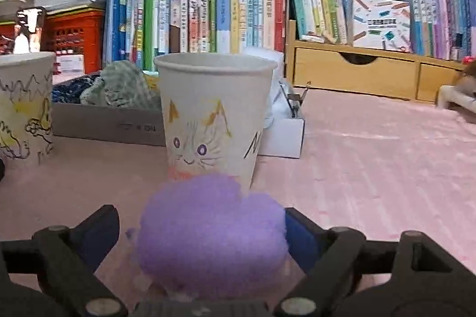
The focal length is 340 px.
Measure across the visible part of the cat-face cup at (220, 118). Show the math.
True size ≈ 6.1 cm
Opposite edges: (162, 109), (264, 125)
Size in the image = √((264 − 162)² + (125 − 109)²) = 103 px
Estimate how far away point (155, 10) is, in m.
0.62
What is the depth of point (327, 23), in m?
0.59
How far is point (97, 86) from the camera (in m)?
0.34
